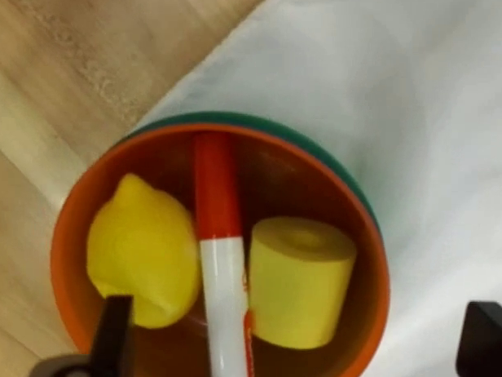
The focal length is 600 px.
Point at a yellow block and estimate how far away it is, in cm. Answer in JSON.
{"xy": [301, 253], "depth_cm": 20.7}
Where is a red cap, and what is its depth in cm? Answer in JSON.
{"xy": [217, 214], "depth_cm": 21.2}
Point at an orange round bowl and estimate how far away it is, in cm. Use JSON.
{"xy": [290, 185], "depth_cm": 23.1}
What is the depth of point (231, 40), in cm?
22.7
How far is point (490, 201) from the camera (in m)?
0.239
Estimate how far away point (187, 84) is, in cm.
23.8
